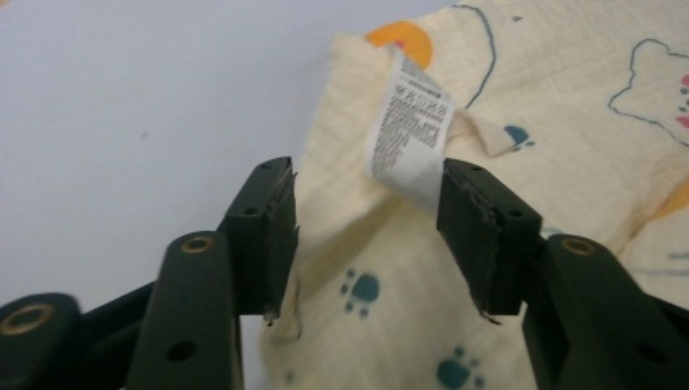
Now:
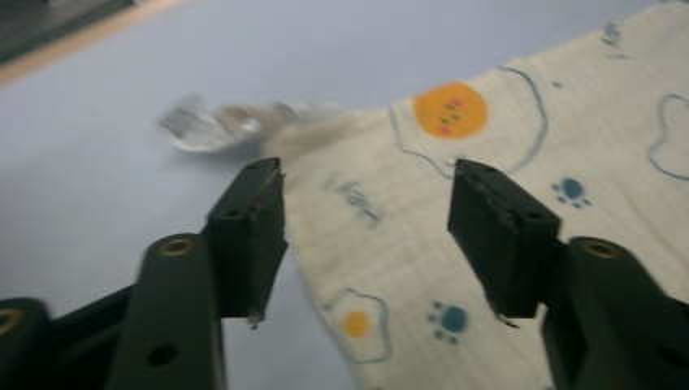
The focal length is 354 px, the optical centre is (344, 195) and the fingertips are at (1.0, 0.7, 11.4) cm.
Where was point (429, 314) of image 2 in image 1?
[343, 285]
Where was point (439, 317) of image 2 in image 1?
[351, 288]
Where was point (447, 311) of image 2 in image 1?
[359, 279]
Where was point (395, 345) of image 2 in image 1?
[306, 323]
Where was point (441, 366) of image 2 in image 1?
[349, 342]
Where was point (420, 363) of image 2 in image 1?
[330, 340]
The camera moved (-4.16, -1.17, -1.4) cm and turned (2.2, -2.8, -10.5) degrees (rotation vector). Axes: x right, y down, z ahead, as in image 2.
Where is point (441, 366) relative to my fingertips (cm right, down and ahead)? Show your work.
Same point in image 1: (349, 342)
Lens distortion: small
With the camera's turn undone = (349, 342) rotated by (-2.2, 2.8, 10.5) degrees = (338, 358)
Parallax in x = 338 − 441 = -103 px
Pixels from centre = 338 − 344 = -6 px
Depth = (focal length × move right − pixels from centre × move ahead) ÷ parallax = (354 × (-4.16) − (-6) × (-1.4)) ÷ (-103) = (-1472.64 − 8.4) ÷ (-103) = -1481.04 ÷ (-103) = 14.4 cm
Right of the camera = (x − centre x) × depth ÷ focal length = (441 − 344) × 14.4 ÷ 354 = 3.9 cm
Down from the camera = (y − centre y) × depth ÷ focal length = (366 − 195) × 14.4 ÷ 354 = 7.0 cm
Offset = (right, down, depth) − fingertips = (3.9, 7.0, 14.4) − (1.0, 0.7, 11.4) = (2.9, 6.3, 3.0) cm
Would closing now pinch that exact spot? no
